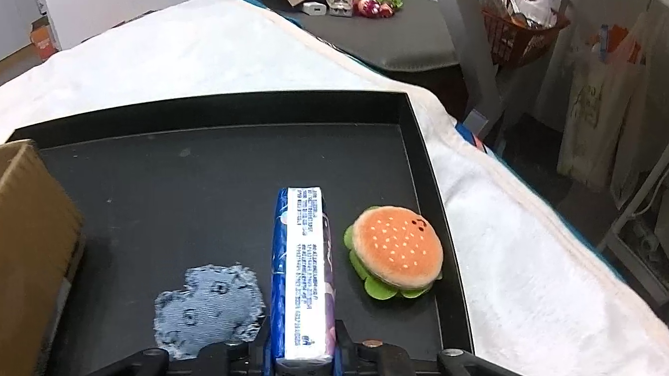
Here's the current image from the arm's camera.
| blue tissue pack (x, y) | 305,272 |
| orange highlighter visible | No |
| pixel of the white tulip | Not visible |
